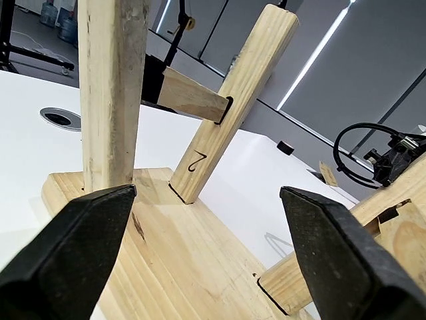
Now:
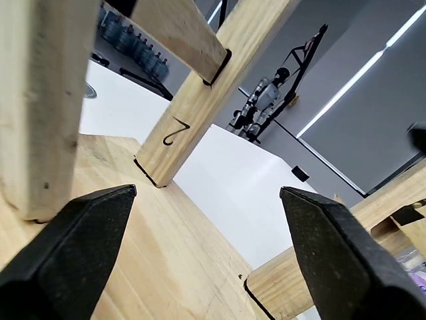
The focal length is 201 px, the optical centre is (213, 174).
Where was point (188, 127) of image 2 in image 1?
moved
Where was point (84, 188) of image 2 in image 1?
hidden
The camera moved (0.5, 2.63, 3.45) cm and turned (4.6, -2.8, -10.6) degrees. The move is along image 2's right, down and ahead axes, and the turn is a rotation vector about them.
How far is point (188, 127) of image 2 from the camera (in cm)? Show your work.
In image 1: it moved, so can't triangulate
Estimated depth ~ 18.7 cm
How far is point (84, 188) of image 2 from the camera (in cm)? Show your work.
In image 1: hidden, so can't triangulate
Estimated depth ~ 13.3 cm
